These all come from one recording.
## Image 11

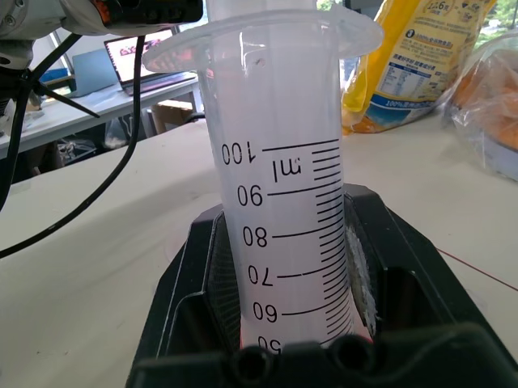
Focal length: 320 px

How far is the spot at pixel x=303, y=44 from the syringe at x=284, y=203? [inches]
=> 1.4 inches.
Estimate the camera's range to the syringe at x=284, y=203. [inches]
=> 2.8 inches.
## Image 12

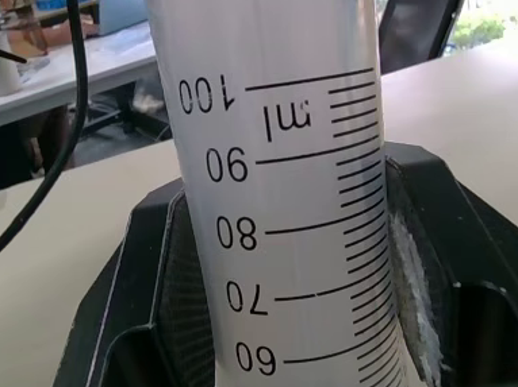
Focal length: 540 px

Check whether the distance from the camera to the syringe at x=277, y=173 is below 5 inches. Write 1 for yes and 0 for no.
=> 1
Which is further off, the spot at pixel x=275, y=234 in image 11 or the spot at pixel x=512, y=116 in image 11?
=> The spot at pixel x=512, y=116 in image 11.
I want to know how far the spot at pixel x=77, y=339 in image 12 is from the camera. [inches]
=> 2.5 inches.
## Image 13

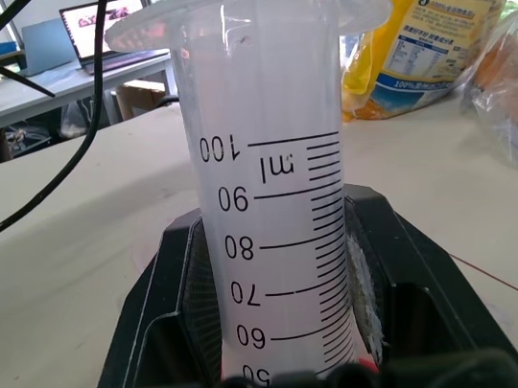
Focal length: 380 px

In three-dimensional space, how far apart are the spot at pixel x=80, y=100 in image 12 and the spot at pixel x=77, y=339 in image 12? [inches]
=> 8.6 inches.
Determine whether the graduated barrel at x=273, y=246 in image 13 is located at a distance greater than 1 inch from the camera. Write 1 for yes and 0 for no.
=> 1
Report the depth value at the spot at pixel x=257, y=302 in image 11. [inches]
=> 3.1 inches.
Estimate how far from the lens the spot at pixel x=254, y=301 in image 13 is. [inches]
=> 3.0 inches.
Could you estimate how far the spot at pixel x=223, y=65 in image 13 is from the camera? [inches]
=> 2.7 inches.
